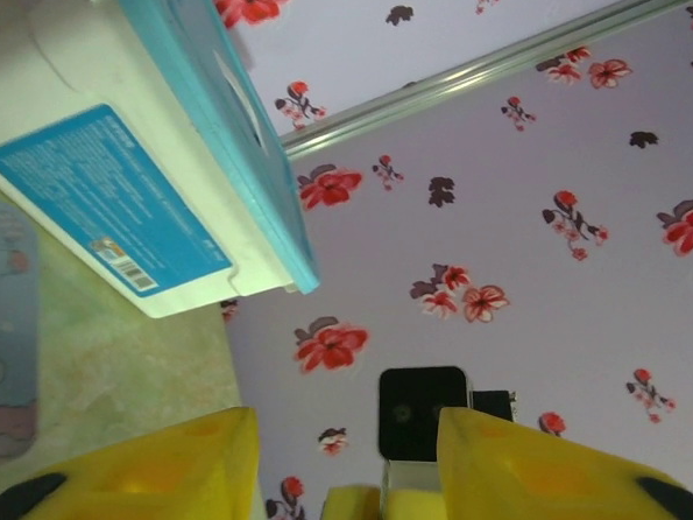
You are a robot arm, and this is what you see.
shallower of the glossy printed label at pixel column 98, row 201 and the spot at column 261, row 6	The glossy printed label at pixel column 98, row 201
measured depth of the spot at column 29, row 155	31.5cm
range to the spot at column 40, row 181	33.2cm
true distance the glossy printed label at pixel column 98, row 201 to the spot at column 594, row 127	74.8cm
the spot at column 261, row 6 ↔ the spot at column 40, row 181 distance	39.1cm
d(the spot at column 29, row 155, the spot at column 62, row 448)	20.4cm
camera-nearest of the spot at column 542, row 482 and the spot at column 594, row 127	The spot at column 542, row 482
